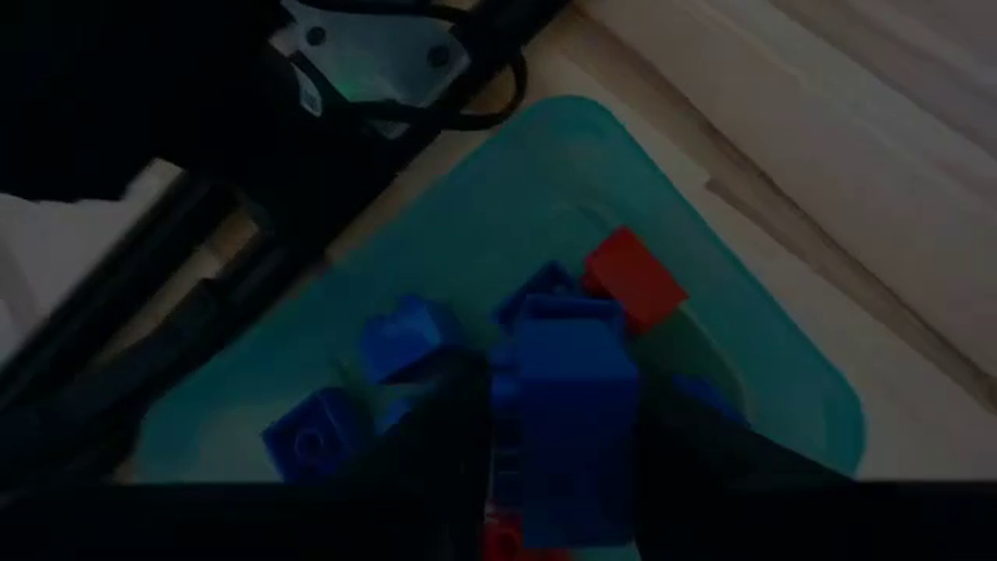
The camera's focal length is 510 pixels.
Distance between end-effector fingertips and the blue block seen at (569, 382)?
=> Measured at the fingertips, my distance to the blue block seen at (569, 382) is 3.2cm.
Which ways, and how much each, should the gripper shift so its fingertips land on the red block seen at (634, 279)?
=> For the tool tip to get to the red block seen at (634, 279), move it 3.3cm right, 0.1cm up and 5.9cm forward.
